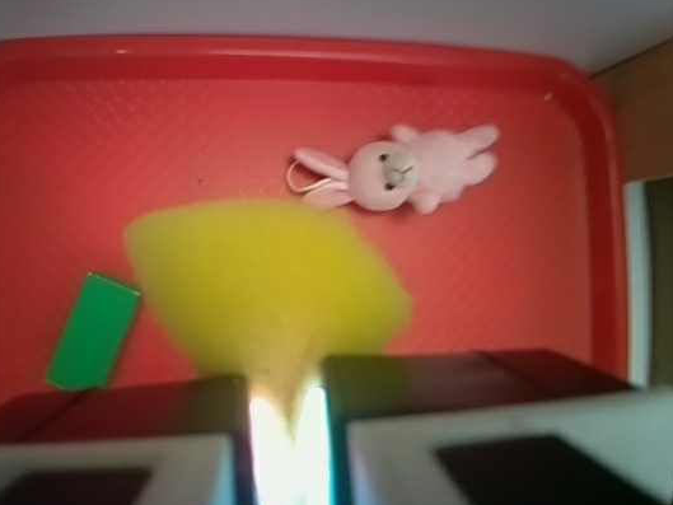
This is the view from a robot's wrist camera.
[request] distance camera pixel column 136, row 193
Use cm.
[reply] The camera is 21.4 centimetres from pixel column 136, row 193.
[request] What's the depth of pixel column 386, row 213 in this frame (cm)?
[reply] Looks like 24.8 centimetres.
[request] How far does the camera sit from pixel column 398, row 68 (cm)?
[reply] 24.2 centimetres from the camera.
